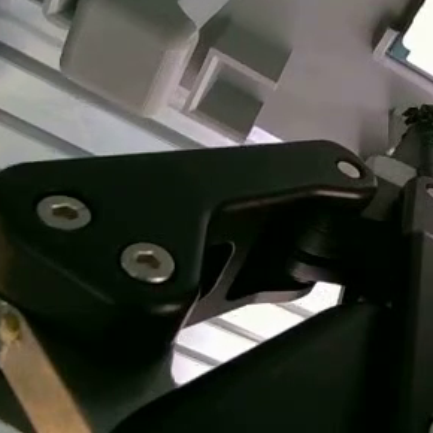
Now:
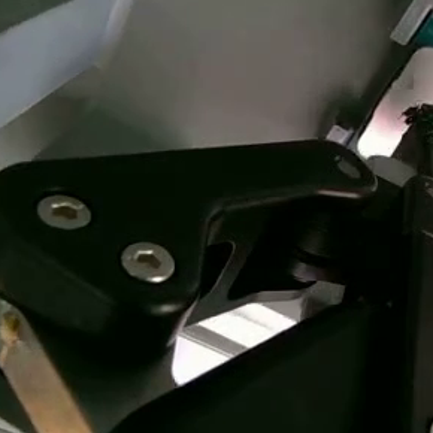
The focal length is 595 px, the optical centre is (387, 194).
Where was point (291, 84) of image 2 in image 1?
[359, 4]
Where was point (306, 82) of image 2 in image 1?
[369, 3]
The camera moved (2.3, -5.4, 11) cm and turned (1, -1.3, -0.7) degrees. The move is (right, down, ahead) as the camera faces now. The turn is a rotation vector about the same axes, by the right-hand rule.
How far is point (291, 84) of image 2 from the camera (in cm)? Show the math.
Match in image 1: (359, 4)
Lens distortion: small
Corrected for the turn = (359, 4) rotated by (-1, 1.3, 0.7) degrees = (375, 15)
Disparity in x = 375 - 291 = 84 px
Pixels from centre = 375 - 387 = -12 px
Depth = (focal length × move right - pixels from centre × move ahead) / disparity = (595 × 2.3 - (-12) × 11) / 84 = (1368.5 - (-132)) / 84 = 1500.5 / 84 = 17.9 cm
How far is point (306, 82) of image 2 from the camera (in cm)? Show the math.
Match in image 1: (369, 3)
Lens distortion: small
Corrected for the turn = (369, 3) rotated by (-1, 1.3, 0.7) degrees = (385, 14)
Disparity in x = 385 - 306 = 79 px
Pixels from centre = 385 - 387 = -2 px
Depth = (focal length × move right - pixels from centre × move ahead) / disparity = (595 × 2.3 - (-2) × 11) / 79 = (1368.5 - (-22)) / 79 = 1390.5 / 79 = 17.6 cm
